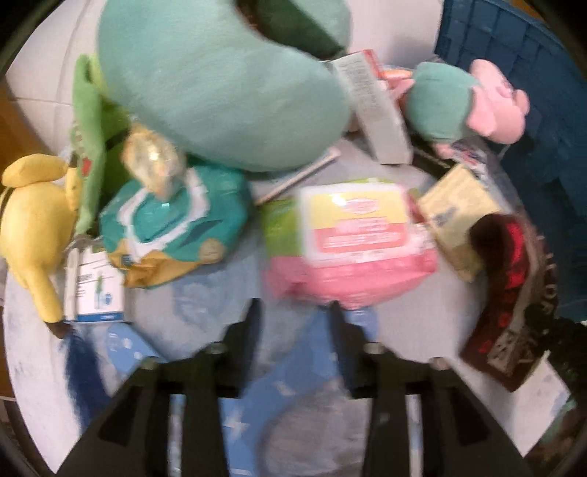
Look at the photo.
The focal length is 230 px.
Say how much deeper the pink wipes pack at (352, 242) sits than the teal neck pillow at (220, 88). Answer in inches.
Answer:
1.9 inches
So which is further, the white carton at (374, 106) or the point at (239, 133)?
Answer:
the white carton at (374, 106)
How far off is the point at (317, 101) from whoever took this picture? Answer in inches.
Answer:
5.8 inches
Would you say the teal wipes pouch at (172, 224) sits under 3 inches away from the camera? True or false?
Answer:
false
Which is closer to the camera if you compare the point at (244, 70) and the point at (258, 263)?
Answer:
the point at (244, 70)
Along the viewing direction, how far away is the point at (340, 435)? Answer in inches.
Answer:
5.6 inches
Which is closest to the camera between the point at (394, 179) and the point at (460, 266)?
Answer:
the point at (460, 266)
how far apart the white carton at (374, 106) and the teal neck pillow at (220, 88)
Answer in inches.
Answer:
6.4 inches
